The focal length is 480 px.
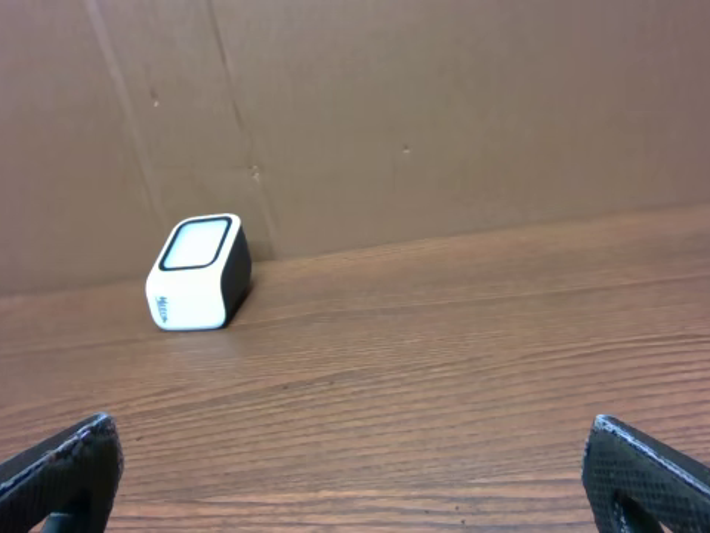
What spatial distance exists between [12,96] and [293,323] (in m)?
0.477

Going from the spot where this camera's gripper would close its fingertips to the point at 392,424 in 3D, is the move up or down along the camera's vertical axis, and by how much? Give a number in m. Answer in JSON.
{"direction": "down", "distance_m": 0.081}

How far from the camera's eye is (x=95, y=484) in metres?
0.086

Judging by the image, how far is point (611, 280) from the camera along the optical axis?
0.476 meters

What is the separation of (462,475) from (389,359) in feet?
0.443

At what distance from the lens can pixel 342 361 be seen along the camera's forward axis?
1.403 feet

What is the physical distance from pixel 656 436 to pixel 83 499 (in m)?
0.332

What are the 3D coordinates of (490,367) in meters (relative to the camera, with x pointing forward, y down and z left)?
(0.389, 0.082, -0.109)

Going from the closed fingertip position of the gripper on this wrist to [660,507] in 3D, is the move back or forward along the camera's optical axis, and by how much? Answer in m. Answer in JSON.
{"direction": "back", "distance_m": 0.022}

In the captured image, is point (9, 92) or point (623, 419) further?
point (9, 92)

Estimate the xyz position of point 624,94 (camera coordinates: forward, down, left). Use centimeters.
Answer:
(56.0, -20.2, -31.6)

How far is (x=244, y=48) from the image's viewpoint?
0.562 metres

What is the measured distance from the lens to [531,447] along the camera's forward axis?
12.28 inches

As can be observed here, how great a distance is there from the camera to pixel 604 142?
585 millimetres

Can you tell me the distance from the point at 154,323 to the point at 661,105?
2.128 feet

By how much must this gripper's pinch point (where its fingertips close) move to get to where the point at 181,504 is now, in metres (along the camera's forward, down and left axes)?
(0.223, 0.124, 0.115)

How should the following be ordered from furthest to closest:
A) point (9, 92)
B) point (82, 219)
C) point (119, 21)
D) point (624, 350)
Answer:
point (82, 219), point (9, 92), point (119, 21), point (624, 350)

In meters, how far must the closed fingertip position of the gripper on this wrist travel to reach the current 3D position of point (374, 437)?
0.262

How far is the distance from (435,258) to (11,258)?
0.625m

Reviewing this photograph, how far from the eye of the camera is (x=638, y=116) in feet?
1.869

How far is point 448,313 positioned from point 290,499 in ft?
0.773

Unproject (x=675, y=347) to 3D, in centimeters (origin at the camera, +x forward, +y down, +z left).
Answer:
(37.5, 6.3, -25.0)

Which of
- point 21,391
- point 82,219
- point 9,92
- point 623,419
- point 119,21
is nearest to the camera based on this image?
point 623,419

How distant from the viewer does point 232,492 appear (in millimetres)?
319

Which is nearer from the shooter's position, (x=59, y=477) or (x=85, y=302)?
(x=59, y=477)

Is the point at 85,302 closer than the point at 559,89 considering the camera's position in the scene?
No

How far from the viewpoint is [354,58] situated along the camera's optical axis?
560mm
